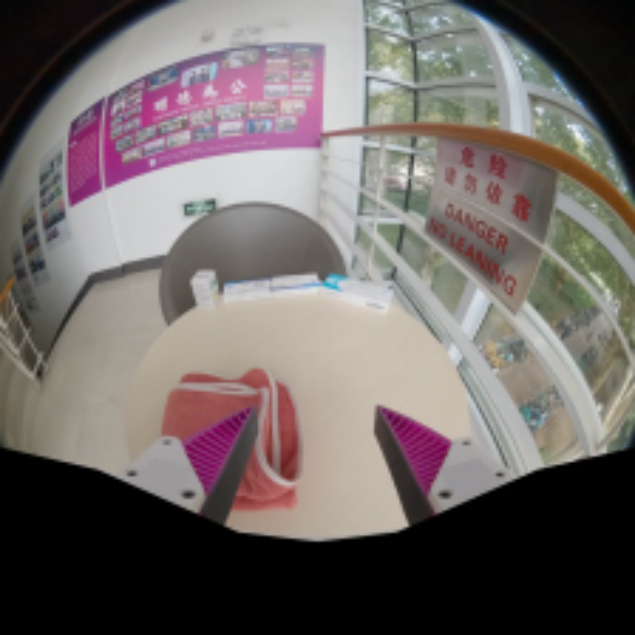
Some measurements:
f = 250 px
Prompt: How far is the spot at pixel <143, 310> from where the picture was taken?
Options: 170.6 cm | 110.6 cm
Response: 170.6 cm

Prompt: What's the depth of the spot at pixel <367, 157> in this frame?
Options: 572.5 cm | 204.3 cm | 342.0 cm | 958.5 cm
Response: 204.3 cm

Prompt: How much distance separates the camera from the spot at pixel <273, 316>?
Options: 229.6 cm | 107.6 cm | 50.4 cm | 23.6 cm
Response: 50.4 cm

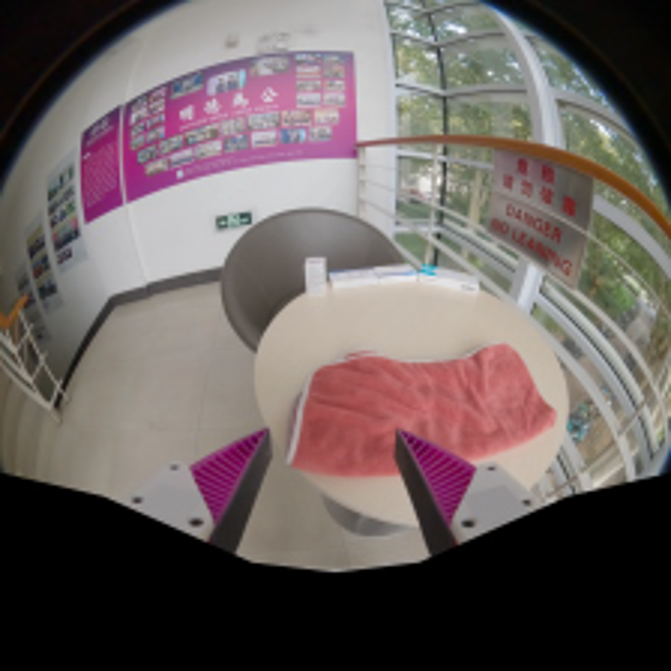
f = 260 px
Prompt: How far is the spot at pixel <280, 301> from where the picture was taken?
Options: 114.5 cm | 250.1 cm | 169.2 cm | 77.5 cm
Response: 114.5 cm

Prompt: What's the depth of the spot at pixel <375, 136> in this frame?
Options: 742.3 cm | 90.0 cm | 181.9 cm | 367.5 cm
Response: 181.9 cm

Prompt: How much distance separates the camera from the spot at pixel <390, 193>?
Options: 215.4 cm | 319.3 cm
Response: 215.4 cm

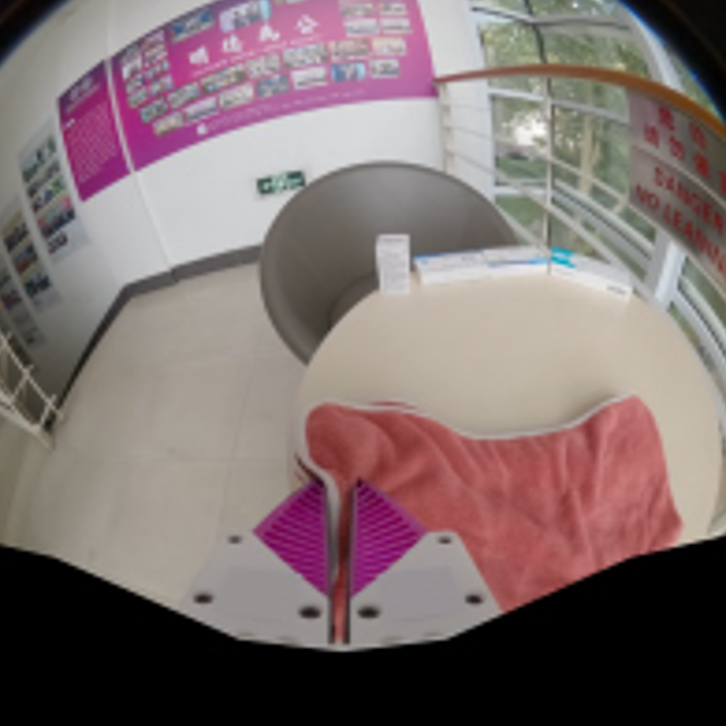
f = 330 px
Prompt: How far is the spot at pixel <228, 295> from where the picture was taken?
Options: 102.2 cm | 206.5 cm
Response: 206.5 cm

Prompt: What's the depth of the spot at pixel <102, 303> in this frame?
Options: 239.8 cm | 446.4 cm
Response: 239.8 cm

Prompt: How much distance separates the camera from the spot at pixel <307, 340>?
Options: 148.2 cm | 81.8 cm | 268.6 cm
Response: 81.8 cm

